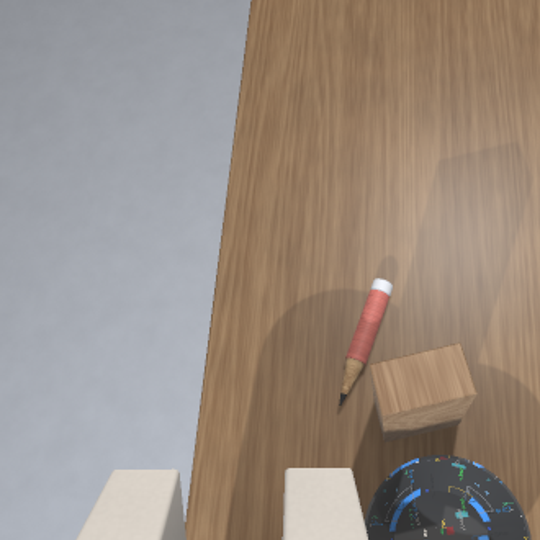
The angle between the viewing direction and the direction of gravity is 26 deg.
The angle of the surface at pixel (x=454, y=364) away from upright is 90 deg.
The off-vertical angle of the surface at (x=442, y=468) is 22 deg.
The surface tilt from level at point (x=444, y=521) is 0 deg.
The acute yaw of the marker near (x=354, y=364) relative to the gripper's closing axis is 69 deg.
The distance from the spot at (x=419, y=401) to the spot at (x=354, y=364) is 11 centimetres.
